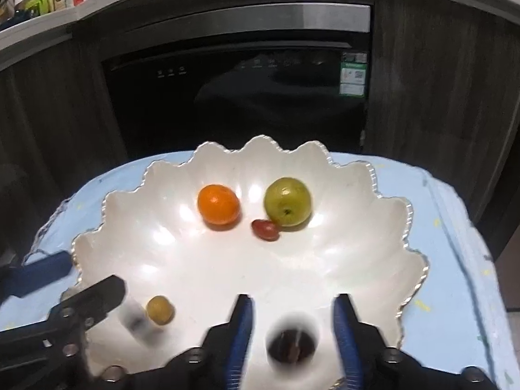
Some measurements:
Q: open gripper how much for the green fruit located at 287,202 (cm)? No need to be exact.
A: The green fruit located at 287,202: about 5 cm.
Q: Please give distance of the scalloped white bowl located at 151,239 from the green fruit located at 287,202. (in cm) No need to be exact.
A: Straight line: 15 cm.
